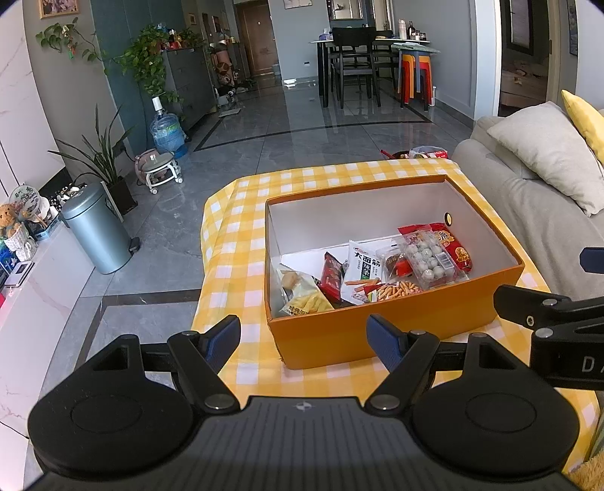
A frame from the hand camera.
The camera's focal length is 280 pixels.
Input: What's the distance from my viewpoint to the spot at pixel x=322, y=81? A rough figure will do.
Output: 2.77 meters.
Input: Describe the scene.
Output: A black gripper is in front of a table with a checkered cloth, where an open box holds several packaged snacks. Around it is a home interior with a grey tiled floor, a sofa with cushions and some green plants. A dining area with dark chairs is visible in the background.
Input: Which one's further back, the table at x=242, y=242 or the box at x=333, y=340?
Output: The table.
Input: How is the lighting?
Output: Bright and fairly even
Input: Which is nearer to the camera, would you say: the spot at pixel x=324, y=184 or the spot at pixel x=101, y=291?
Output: The spot at pixel x=324, y=184.
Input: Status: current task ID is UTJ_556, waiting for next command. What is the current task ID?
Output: UTJ_556
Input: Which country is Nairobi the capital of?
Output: Nairobi is the capital of Kenya.
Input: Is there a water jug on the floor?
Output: Yes, a large blue water jug stands on the floor.
